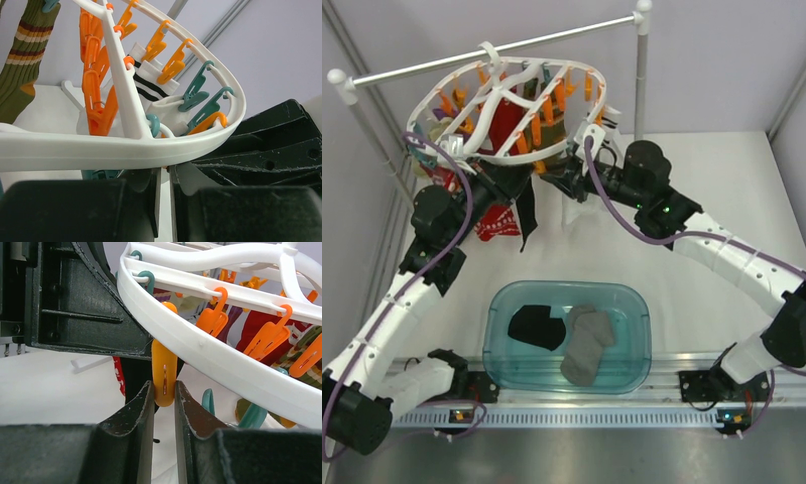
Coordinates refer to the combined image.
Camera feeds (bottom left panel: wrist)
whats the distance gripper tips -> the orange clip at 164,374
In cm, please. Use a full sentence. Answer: The separation between the fingertips and the orange clip at 164,374 measures 2.3 cm.
